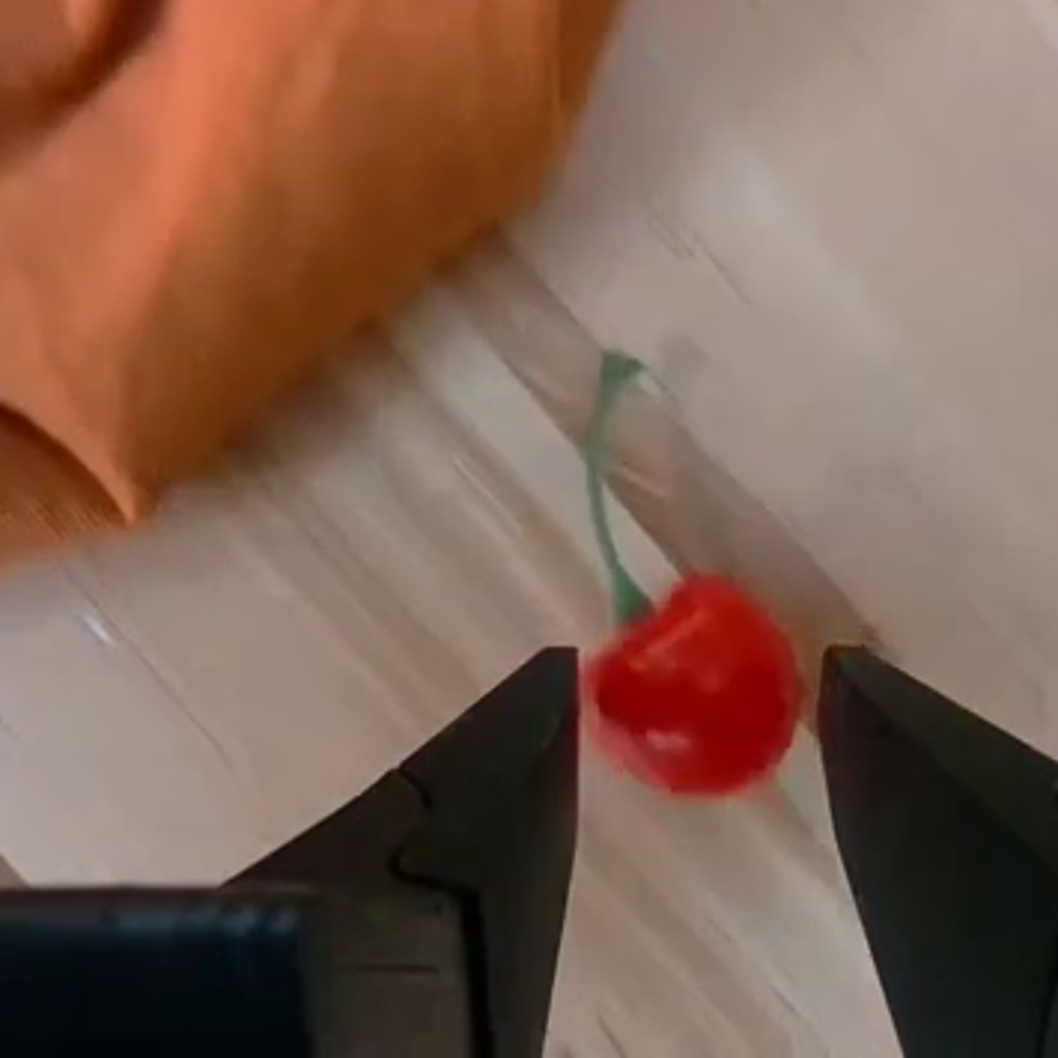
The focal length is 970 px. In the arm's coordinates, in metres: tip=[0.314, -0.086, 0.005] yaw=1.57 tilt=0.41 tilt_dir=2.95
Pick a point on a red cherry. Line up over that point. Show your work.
Red cherry: at (692, 686)
Spot straight below the gripper: (716, 696)
Offset right in the picture ≈ -0.003 m
Offset up in the picture ≈ 0.002 m
Picture right, in the arm's axes = (cos(yaw), sin(yaw)) = (cos(1.57), sin(1.57)) = (0.001, 1.000)
Picture up, in the arm's axes = (-sin(yaw), cos(yaw)) = (-1.000, 0.001)
Move = offset right × picture right + offset up × picture up = -0.003 × (0.001, 1.000) + 0.002 × (-1.000, 0.001) = (-0.002, -0.003) m
New position = tip + move = (0.314, -0.086) + (-0.002, -0.003) = (0.312, -0.089) m
Distance to move = √((-0.002)² + (-0.003)²) = 0.004 m
Lined up before moving (within 0.02 m)? 0.004 < 0.02, so yes
